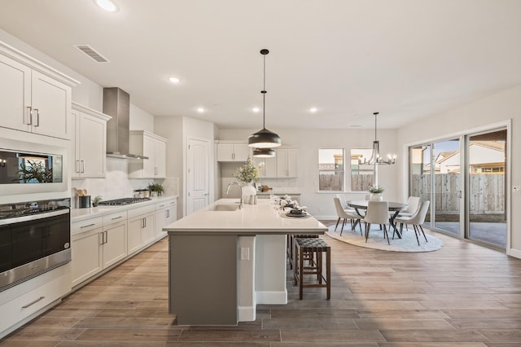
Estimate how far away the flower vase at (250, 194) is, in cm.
382.2
